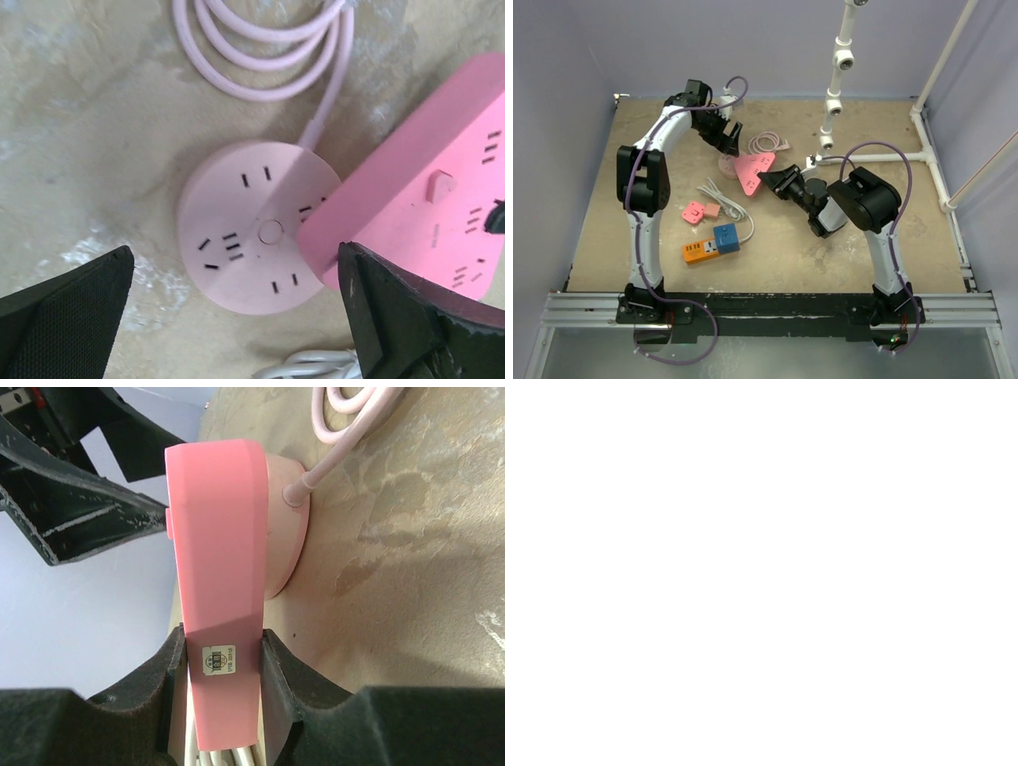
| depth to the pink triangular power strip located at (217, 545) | 0.11 m |
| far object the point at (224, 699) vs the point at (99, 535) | the point at (99, 535) |
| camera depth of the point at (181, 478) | 0.10 m |
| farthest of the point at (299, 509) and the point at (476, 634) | the point at (299, 509) |
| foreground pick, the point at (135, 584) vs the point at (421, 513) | the point at (421, 513) |
